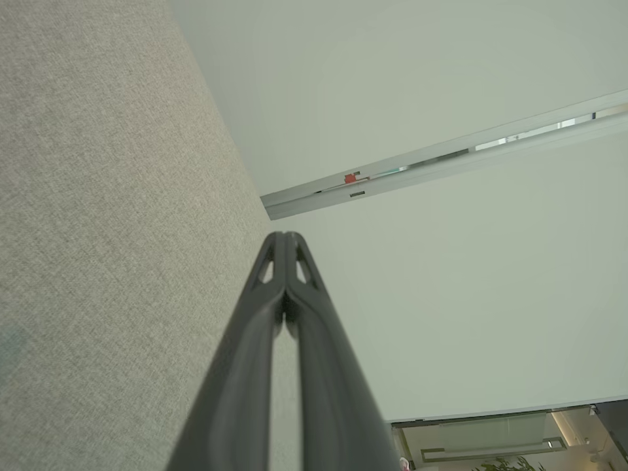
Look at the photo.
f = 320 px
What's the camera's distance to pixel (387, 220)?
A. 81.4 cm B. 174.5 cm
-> A. 81.4 cm
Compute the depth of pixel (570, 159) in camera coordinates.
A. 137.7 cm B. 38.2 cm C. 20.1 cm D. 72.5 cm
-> D. 72.5 cm
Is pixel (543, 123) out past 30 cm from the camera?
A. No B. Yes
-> B. Yes
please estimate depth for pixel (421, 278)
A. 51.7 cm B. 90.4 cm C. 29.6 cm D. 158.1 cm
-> B. 90.4 cm
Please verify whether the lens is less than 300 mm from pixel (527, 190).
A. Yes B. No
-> B. No
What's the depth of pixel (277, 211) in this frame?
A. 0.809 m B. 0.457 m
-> A. 0.809 m
